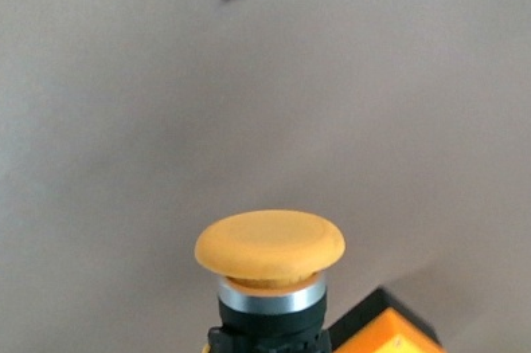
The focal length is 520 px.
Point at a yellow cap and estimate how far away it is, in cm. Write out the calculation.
Location: (261, 248)
Edges: (195, 249), (343, 249)
Apparent size = 343 - 195 = 148 px
True size ≈ 3.8 cm
Depth = focal length · true size / apparent size = 520 · 3.8 / 148 = 13.4 cm
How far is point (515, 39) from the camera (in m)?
0.35
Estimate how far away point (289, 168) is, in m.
0.38
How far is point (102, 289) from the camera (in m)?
0.42
